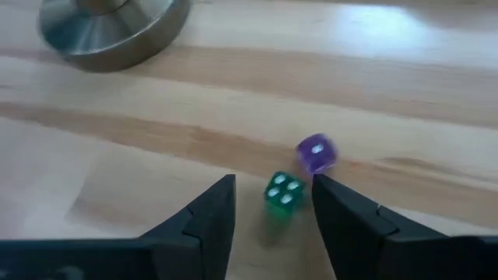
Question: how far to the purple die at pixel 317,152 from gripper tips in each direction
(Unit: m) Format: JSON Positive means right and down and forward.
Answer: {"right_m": 0.017, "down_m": -0.012, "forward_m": 0.005}

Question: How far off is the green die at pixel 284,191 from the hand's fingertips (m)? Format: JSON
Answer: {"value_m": 0.006}

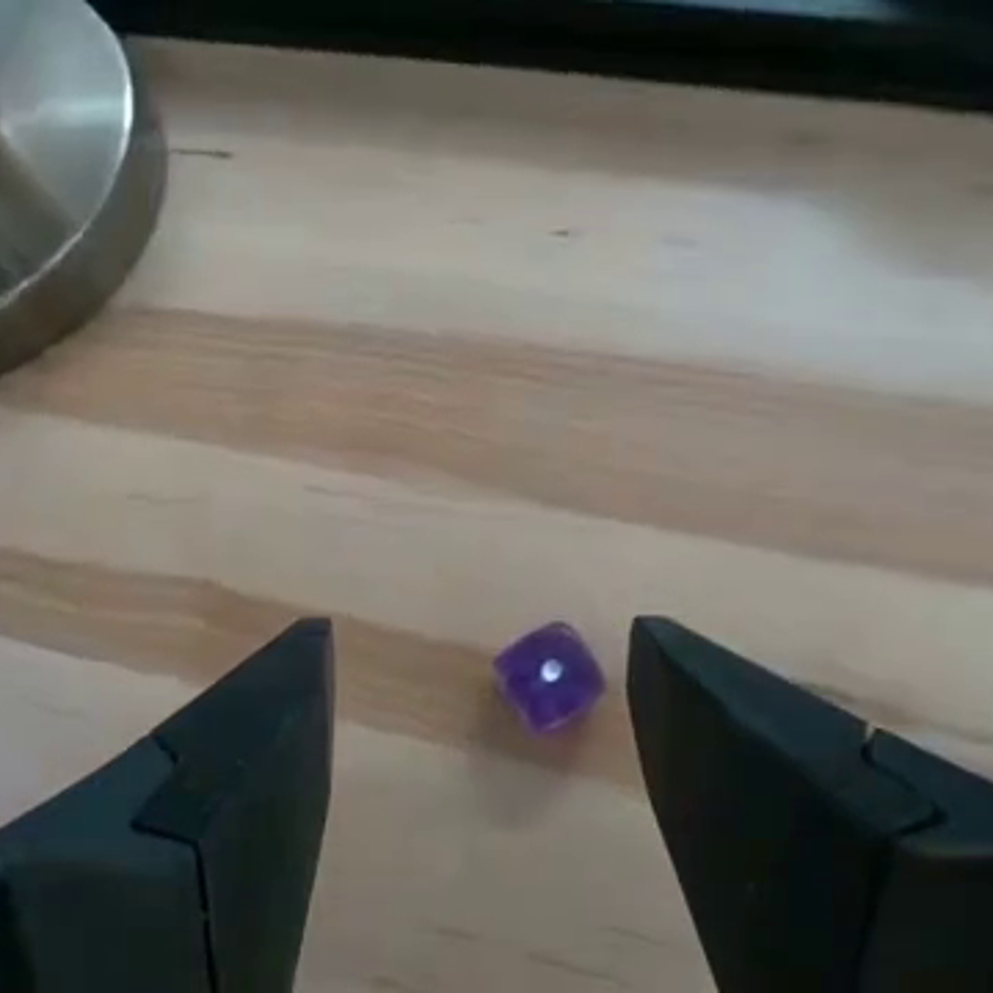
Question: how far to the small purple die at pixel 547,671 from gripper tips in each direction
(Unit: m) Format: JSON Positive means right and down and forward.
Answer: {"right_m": 0.011, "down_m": 0.021, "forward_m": 0.029}

